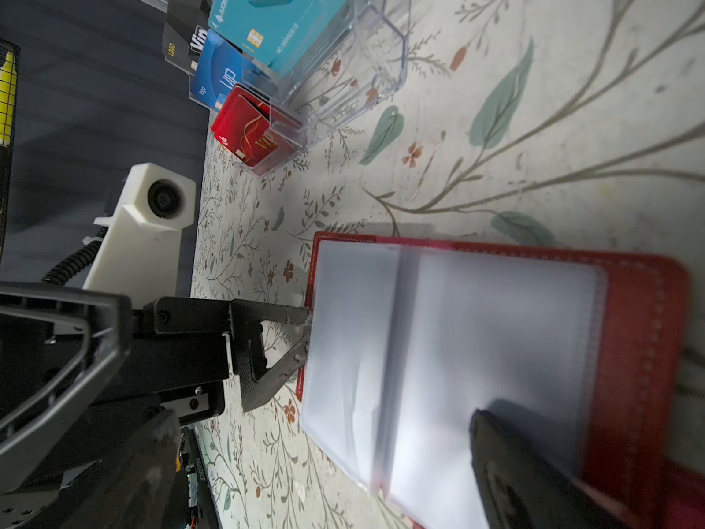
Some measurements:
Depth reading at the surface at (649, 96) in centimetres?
7.8 centimetres

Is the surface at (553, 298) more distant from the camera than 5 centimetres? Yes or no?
Yes

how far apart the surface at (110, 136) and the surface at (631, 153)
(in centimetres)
73.0 centimetres

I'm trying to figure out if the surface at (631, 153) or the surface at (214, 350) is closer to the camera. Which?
The surface at (631, 153)

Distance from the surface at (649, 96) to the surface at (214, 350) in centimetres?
21.2 centimetres

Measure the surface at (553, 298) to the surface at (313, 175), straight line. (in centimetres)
16.6 centimetres

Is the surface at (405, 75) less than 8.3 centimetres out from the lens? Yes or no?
No

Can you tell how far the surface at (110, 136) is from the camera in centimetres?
52.9 centimetres

